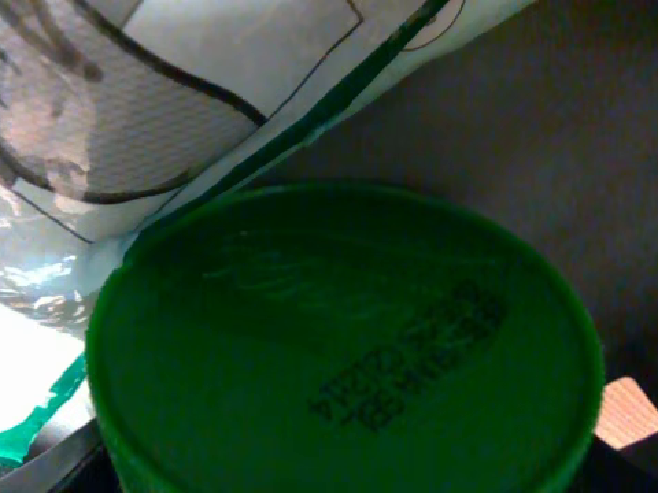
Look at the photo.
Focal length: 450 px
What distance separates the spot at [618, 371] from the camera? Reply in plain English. The camera sees the spot at [618, 371] at a depth of 9.7 centimetres.
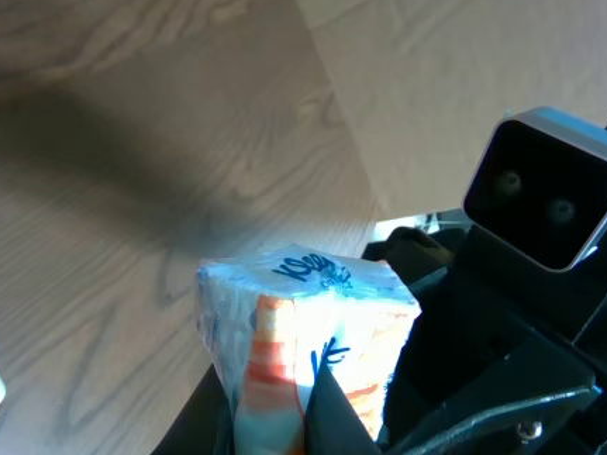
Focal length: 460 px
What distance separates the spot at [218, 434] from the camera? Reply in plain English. The camera sees the spot at [218, 434] at a depth of 6.5 centimetres.
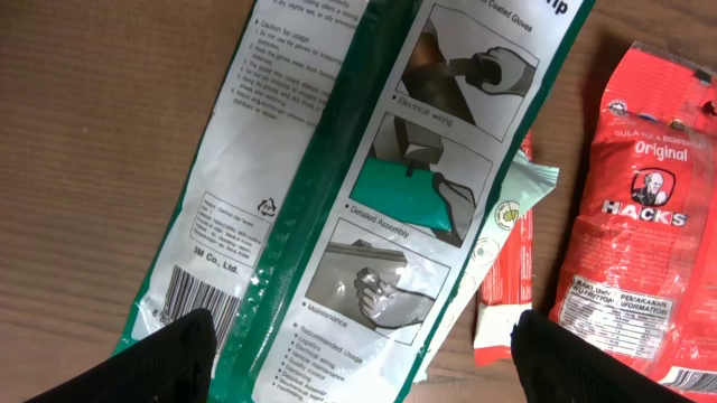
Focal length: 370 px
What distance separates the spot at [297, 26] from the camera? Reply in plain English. The camera sees the spot at [297, 26] at a depth of 15.2 centimetres.
